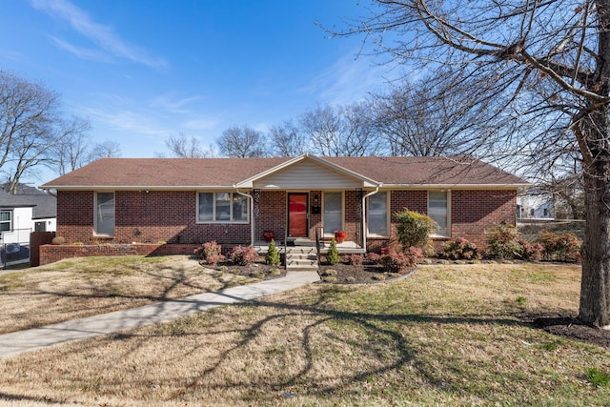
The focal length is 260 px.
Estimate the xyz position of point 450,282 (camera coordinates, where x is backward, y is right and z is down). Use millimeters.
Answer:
(-7484, 4171, 2270)

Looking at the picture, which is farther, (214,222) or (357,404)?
(214,222)

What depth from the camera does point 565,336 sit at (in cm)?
434

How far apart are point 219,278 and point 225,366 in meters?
4.37

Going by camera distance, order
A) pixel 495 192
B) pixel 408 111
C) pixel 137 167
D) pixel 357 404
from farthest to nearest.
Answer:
pixel 137 167
pixel 495 192
pixel 408 111
pixel 357 404

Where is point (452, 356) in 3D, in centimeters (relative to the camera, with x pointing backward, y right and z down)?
(-384, 217, 226)

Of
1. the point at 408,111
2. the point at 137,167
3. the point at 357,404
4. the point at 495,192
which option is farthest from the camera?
the point at 137,167

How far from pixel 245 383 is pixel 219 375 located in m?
0.41

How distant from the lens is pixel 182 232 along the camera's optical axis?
11.5 m

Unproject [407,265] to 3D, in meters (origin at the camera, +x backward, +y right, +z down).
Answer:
(-8.75, 3.44, 2.08)

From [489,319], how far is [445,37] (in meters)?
5.11

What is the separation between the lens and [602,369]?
347 centimetres

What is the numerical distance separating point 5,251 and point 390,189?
18.8 m

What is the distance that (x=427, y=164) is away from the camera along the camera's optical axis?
13.7 metres

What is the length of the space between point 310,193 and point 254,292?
5.76 m

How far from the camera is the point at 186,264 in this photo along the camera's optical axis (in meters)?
9.26

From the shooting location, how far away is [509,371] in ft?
11.5

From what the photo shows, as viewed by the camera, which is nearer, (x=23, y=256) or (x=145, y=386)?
(x=145, y=386)

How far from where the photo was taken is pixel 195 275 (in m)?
7.99

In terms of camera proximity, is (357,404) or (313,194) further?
(313,194)

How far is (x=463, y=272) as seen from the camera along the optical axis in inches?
338

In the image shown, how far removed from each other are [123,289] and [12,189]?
123ft

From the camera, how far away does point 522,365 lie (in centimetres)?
362
